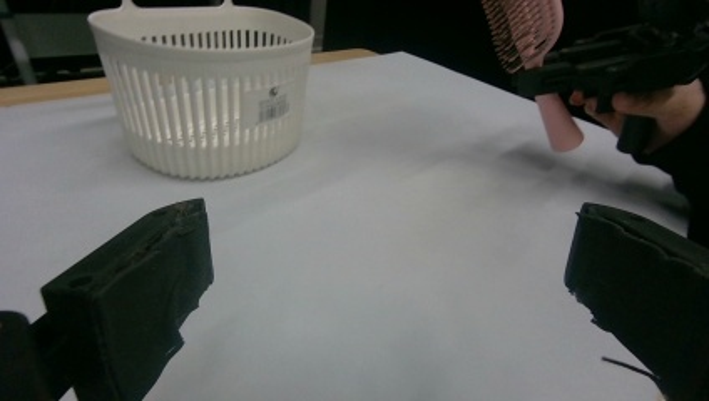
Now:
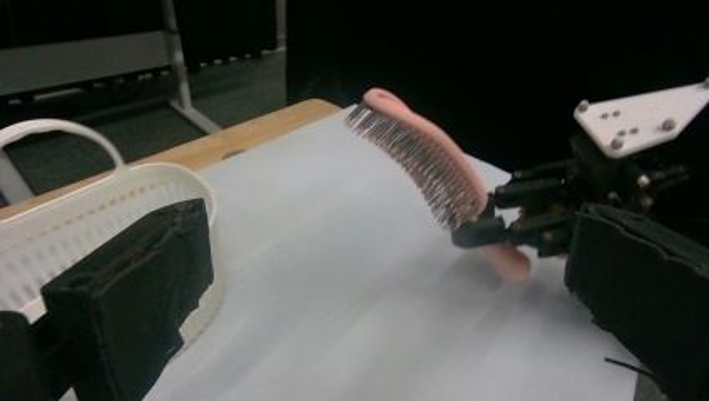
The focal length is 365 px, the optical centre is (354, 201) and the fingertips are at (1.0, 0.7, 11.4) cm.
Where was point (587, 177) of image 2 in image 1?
[652, 28]
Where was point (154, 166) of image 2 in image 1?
[256, 11]
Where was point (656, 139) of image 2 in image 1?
out of view
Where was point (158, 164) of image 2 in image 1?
[259, 10]
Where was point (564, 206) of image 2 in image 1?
[626, 54]
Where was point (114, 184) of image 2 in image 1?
[221, 17]
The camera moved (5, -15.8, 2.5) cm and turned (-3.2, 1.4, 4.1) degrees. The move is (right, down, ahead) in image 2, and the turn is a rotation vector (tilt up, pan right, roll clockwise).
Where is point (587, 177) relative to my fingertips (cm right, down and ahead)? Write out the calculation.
Same point in image 1: (652, 28)
Lens distortion: small
Corrected for the turn = (652, 28) rotated by (3.2, -1.4, -4.1) degrees = (632, -15)
Shift in y = -15 − 177 = -192 px
Pixels from centre = -15 − 201 = -216 px
Depth = (focal length × move down − pixels from centre × move ahead) / shift = (365 × (-15.8) − (-216) × 2.5) / (-192) = (-5767 − (-540)) / (-192) = -5227 / (-192) = 27.2 cm
Right of the camera ≈ 17.6 cm
Down from the camera ≈ -1.7 cm
From the fingertips = (right, down, depth) − fingertips = (17.6, -1.7, 27.2) − (1.0, 0.7, 11.4) = (16.6, -2.4, 15.8) cm
Between the fingers? no
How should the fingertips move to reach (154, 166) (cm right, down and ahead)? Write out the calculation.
Same point in image 1: (256, 11)
Lens distortion: small
Corrected for the turn = (256, 11) rotated by (3.2, -1.4, -4.1) degrees = (229, -9)
Shift in y = -9 − 166 = -175 px
Pixels from centre = -9 − 201 = -210 px
Depth = (focal length × move down − pixels from centre × move ahead) / shift = (365 × (-15.8) − (-210) × 2.5) / (-175) = (-5767 − (-525)) / (-175) = -5242 / (-175) = 30.0 cm
Right of the camera = (x − centre x) × depth / focal length = (154 − 354) × 30.0 / 365 = -16.4 cm
Down from the camera = (y − centre y) × depth / focal length = (166 − 201) × 30.0 / 365 = -2.9 cm
From the fingertips = (right, down, depth) − fingertips = (-16.4, -2.9, 30.0) − (1.0, 0.7, 11.4) = (-17.4, -3.6, 18.6) cm
Between the fingers? no
